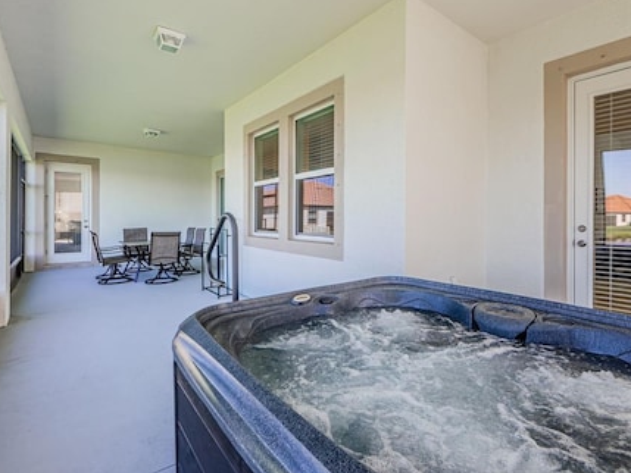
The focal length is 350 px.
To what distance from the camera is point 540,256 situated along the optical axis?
9.40 feet

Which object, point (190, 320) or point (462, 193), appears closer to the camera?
point (190, 320)

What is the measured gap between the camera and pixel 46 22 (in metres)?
2.82

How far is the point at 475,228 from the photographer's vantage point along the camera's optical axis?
3115mm

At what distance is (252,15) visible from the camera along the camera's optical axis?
2702 millimetres

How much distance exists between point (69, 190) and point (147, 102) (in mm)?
3798

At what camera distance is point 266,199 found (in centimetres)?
458

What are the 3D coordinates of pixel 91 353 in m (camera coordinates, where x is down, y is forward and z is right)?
(0.89, 2.74, -1.71)

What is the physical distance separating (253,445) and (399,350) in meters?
1.07

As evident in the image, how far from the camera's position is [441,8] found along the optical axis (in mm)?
2592

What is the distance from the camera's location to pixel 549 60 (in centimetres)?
274

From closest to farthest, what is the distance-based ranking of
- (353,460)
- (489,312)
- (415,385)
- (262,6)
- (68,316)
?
(353,460)
(415,385)
(489,312)
(262,6)
(68,316)

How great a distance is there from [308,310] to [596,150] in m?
2.62

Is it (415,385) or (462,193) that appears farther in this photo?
(462,193)

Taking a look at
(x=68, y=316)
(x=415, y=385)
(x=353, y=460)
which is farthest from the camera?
(x=68, y=316)

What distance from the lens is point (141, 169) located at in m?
7.90

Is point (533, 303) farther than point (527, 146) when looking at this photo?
No

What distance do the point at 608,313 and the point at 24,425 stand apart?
2.87 metres

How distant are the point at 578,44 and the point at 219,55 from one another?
312 cm

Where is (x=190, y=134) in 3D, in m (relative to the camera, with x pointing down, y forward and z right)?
(-1.97, 6.61, -2.38)

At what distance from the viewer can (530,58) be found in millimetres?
2860

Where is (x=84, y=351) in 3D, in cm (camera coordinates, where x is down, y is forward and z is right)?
(89, 277, -178)

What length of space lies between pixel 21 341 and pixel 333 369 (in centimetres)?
292
